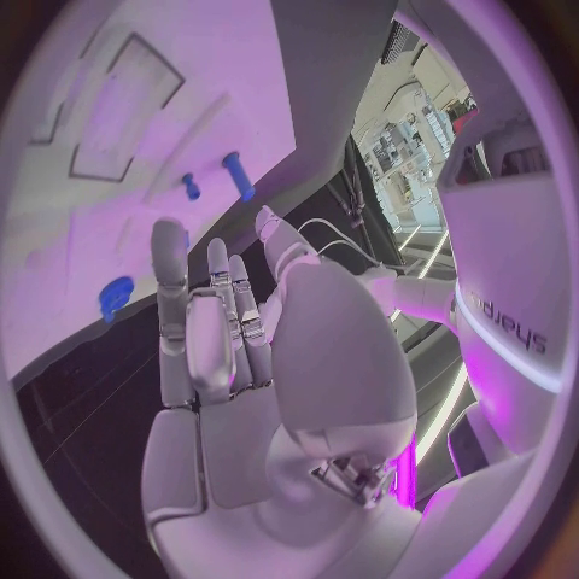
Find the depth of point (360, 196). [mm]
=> 575
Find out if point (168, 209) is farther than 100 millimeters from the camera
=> yes
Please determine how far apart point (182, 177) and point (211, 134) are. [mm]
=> 44
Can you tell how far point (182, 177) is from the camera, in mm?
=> 124
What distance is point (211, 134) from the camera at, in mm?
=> 107
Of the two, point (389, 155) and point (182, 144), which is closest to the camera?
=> point (182, 144)
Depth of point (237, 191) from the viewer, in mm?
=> 228
